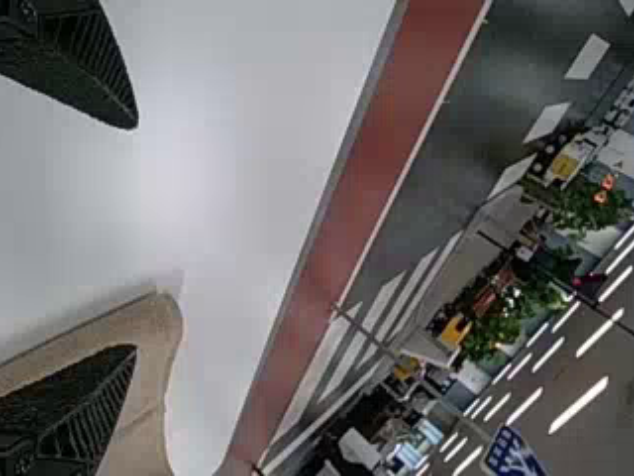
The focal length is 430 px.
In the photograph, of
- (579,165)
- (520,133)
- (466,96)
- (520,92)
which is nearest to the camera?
(466,96)

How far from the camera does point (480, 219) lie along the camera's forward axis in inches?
256.38

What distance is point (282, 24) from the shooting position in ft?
0.996

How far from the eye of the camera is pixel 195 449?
69.1 cm

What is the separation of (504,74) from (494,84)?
17.2cm

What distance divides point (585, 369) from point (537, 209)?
10.652ft

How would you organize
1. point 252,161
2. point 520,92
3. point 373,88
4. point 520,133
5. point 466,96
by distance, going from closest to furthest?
point 252,161 → point 373,88 → point 466,96 → point 520,92 → point 520,133

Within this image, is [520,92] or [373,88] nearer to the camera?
[373,88]

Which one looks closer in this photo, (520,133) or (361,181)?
(361,181)

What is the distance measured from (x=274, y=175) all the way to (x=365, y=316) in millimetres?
4653

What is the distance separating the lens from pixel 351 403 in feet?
27.436

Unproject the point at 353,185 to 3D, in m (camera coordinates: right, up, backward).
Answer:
(0.216, 0.313, -2.564)

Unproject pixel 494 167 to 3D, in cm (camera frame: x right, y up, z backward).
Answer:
(230.6, 91.8, -562.4)

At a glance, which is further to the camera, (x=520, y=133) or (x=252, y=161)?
(x=520, y=133)

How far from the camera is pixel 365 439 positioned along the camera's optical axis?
8699 mm

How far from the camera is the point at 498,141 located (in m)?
4.871

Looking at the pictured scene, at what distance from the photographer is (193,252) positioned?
0.391 meters

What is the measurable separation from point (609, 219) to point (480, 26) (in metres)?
7.304

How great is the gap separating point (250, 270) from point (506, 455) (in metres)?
3.165

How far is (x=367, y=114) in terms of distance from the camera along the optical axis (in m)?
2.180

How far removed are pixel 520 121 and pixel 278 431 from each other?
15.182 ft

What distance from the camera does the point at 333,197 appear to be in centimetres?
245.6

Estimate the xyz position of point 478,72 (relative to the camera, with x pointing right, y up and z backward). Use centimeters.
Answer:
(114.2, 117.4, -304.7)
